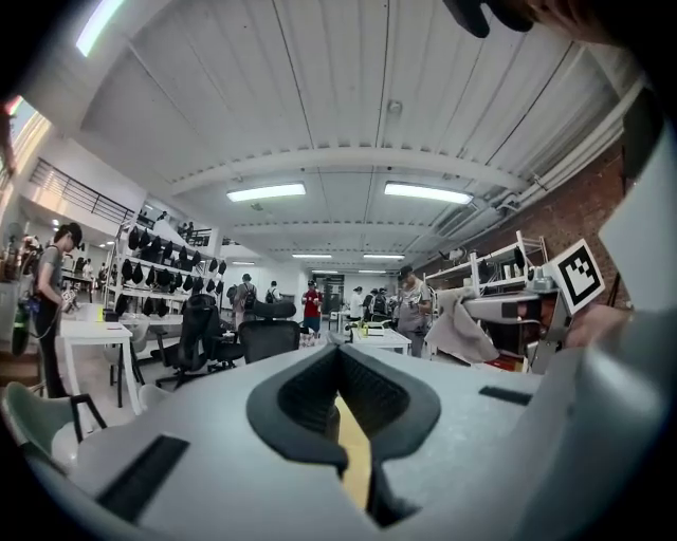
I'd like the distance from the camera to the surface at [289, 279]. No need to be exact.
4.7 m
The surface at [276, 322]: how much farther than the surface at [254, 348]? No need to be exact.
0.2 m
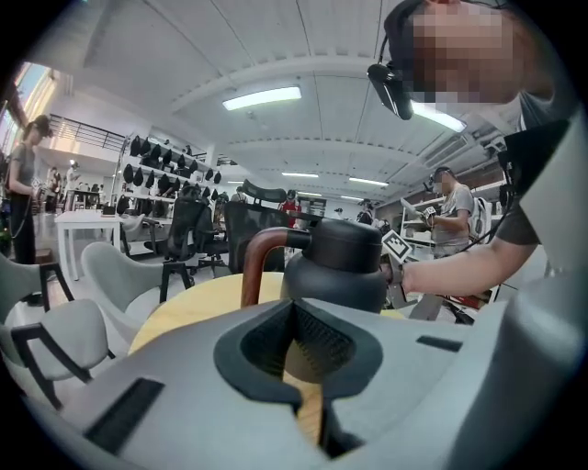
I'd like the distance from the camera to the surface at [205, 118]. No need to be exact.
2.2 m
